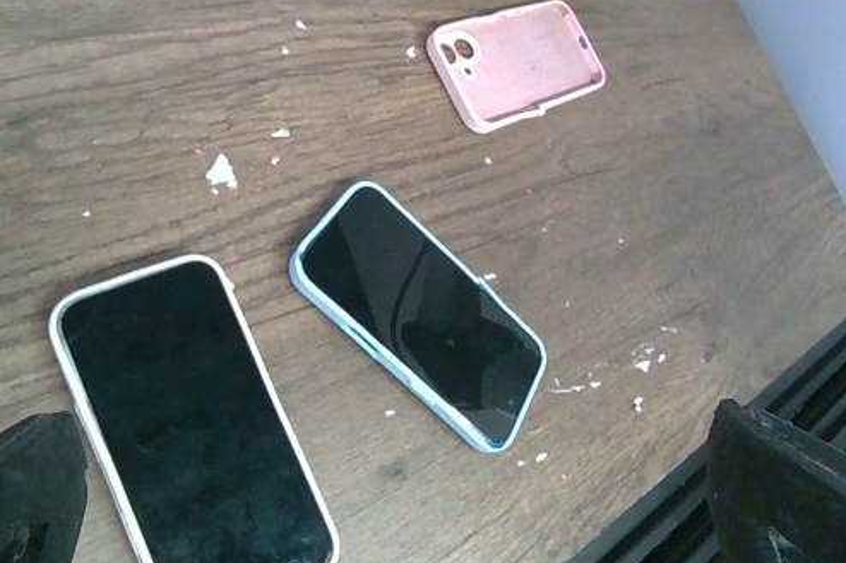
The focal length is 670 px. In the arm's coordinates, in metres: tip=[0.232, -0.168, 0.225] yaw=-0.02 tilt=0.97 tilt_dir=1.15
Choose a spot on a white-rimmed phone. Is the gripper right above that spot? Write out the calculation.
White-rimmed phone: pixel (214, 490)
Where the gripper would land: (133, 492)
Error right in the image ≈ 0.032 m
Error up in the image ≈ 0.002 m
Image right, in the arm's axes = (cos(yaw), sin(yaw)) = (cos(-0.02), sin(-0.02)) = (1.000, -0.020)
Image up, in the arm's axes = (-sin(yaw), cos(yaw)) = (0.020, 1.000)
Move = error right × image right + error up × image up = 0.032 × (1.000, -0.020) + 0.002 × (0.020, 1.000) = (0.032, 0.001) m
Goal = tip + move = (0.232, -0.168) + (0.032, 0.001) = (0.264, -0.167) m
Length of the move = √(0.032² + 0.001²) = 0.032 m
Lined up (within 0.02 m)? 0.032 ≥ 0.02, so no
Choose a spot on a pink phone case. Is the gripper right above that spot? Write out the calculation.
Pink phone case: pixel (507, 64)
Where the gripper would land: (133, 492)
Error right in the image ≈ 0.213 m
Error up in the image ≈ 0.280 m
Image right, in the arm's axes = (cos(yaw), sin(yaw)) = (cos(-0.02), sin(-0.02)) = (1.000, -0.020)
Image up, in the arm's axes = (-sin(yaw), cos(yaw)) = (0.020, 1.000)
Move = error right × image right + error up × image up = 0.213 × (1.000, -0.020) + 0.280 × (0.020, 1.000) = (0.219, 0.276) m
Goal = tip + move = (0.232, -0.168) + (0.219, 0.276) = (0.451, 0.108) m
Length of the move = √(0.219² + 0.276²) = 0.352 m
Lined up (within 0.02 m)? 0.352 ≥ 0.02, so no
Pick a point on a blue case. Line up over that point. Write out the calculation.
Blue case: pixel (302, 281)
Where the gripper would land: (133, 492)
Error right in the image ≈ 0.065 m
Error up in the image ≈ 0.096 m
Image right, in the arm's axes = (cos(yaw), sin(yaw)) = (cos(-0.02), sin(-0.02)) = (1.000, -0.020)
Image up, in the arm's axes = (-sin(yaw), cos(yaw)) = (0.020, 1.000)
Move = error right × image right + error up × image up = 0.065 × (1.000, -0.020) + 0.096 × (0.020, 1.000) = (0.067, 0.095) m
Goal = tip + move = (0.232, -0.168) + (0.067, 0.095) = (0.299, -0.073) m
Length of the move = √(0.067² + 0.095²) = 0.116 m
Lined up before moving (within 0.02 m)? 0.116 ≥ 0.02, so no
